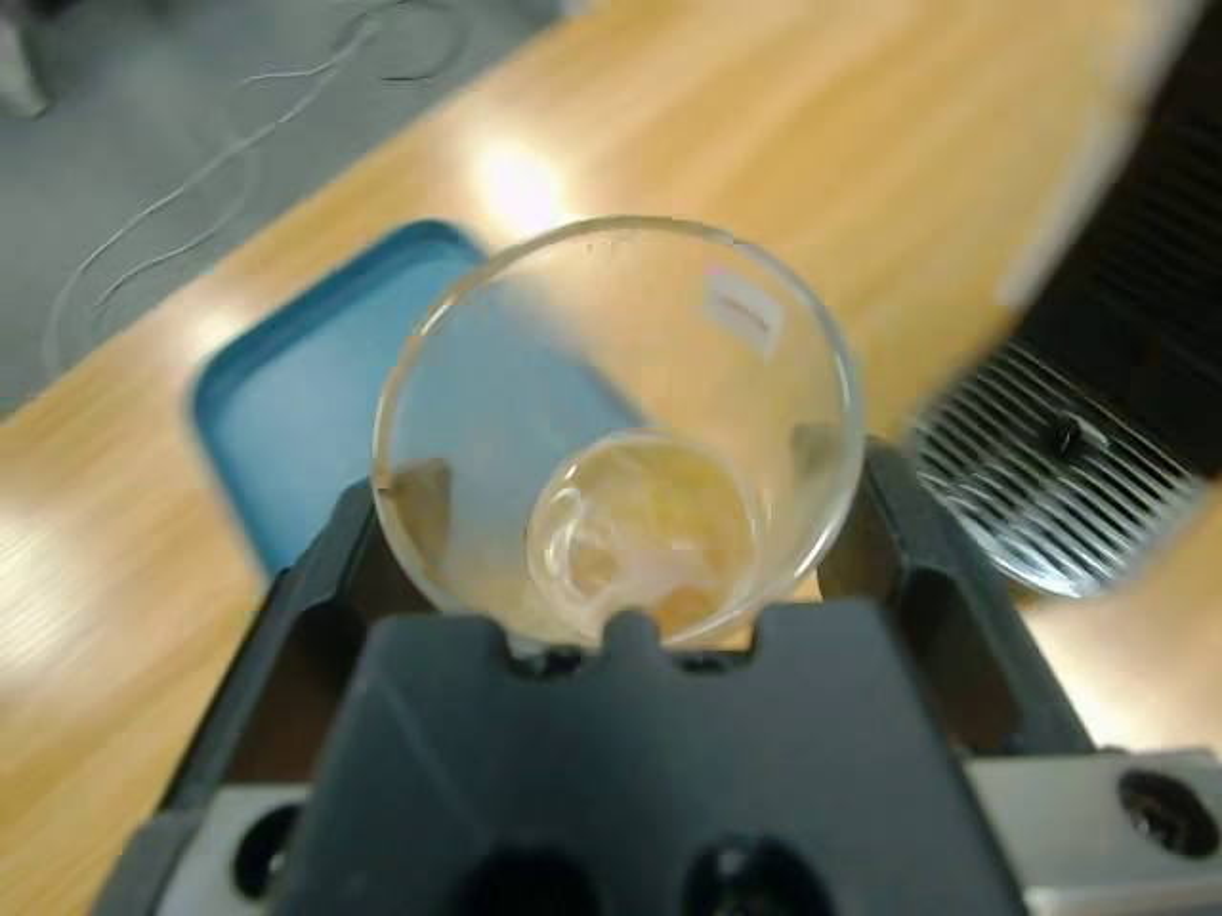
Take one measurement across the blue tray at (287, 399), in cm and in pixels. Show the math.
Real span ≈ 17.1 cm
Opposite edges: (227, 492), (450, 225)
Span in the image = √((450 − 227)² + (492 − 225)²) = 348 px
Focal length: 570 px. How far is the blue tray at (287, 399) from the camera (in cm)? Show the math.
Depth = focal length × real span ÷ span in the image = 570 × 17.1 ÷ 348 = 28.0 cm
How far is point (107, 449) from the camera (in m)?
0.287
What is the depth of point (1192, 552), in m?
0.200
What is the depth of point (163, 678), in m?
0.240
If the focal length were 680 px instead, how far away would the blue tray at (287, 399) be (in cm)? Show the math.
Depth = focal length × real span ÷ span in the image = 680 × 17.1 ÷ 348 = 33.4 cm
